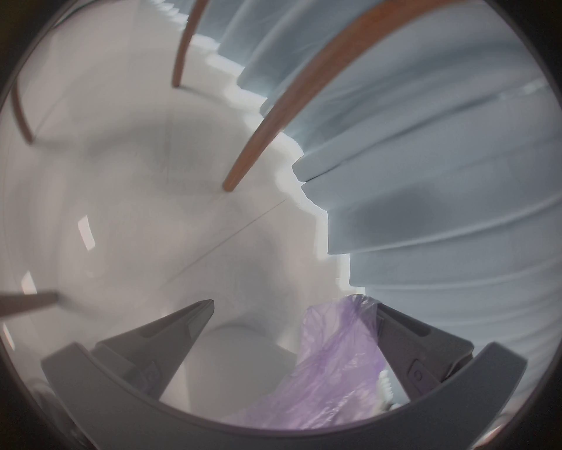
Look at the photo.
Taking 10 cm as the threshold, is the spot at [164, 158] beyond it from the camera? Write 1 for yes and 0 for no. 1
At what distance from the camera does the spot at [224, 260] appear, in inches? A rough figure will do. approximately 11 in
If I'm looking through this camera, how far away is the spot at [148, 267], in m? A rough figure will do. approximately 0.20 m
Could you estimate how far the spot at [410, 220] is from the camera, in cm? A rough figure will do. approximately 28 cm
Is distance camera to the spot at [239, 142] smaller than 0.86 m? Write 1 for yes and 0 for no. 1
